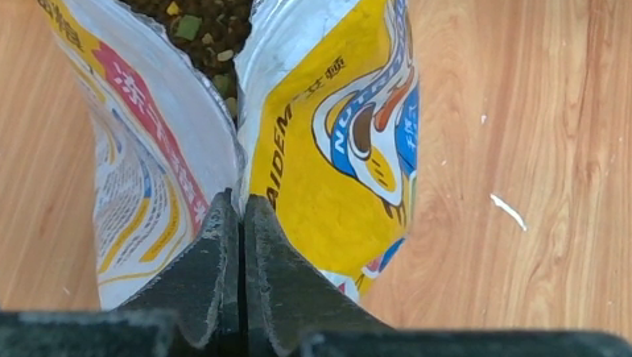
Q1. what is distance of pixel (595, 45) to the camera
A1. 46.2 cm

Q2. what is distance of pixel (388, 272) to the camera
A2. 41.6 cm

Q3. what is distance of pixel (347, 142) to the camera
A3. 21.6 cm

Q4. what is distance of pixel (363, 106) to the camera
A4. 22.0 cm

Q5. what is distance of pixel (449, 247) to the camera
A5. 42.2 cm

Q6. what is distance of pixel (535, 138) to the camera
A6. 44.2 cm

Q7. From where this photo was taken, how far away is pixel (442, 149)?
A7. 43.9 cm

